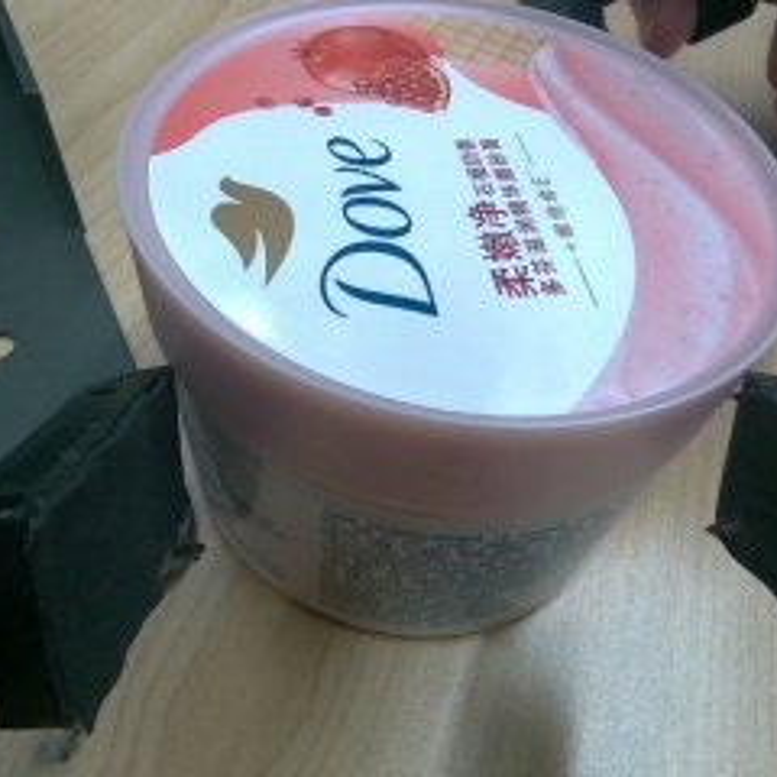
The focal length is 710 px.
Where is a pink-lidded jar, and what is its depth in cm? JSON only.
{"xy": [467, 221], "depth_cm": 9.4}
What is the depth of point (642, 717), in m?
0.124
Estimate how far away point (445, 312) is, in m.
0.085
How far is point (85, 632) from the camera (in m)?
0.071
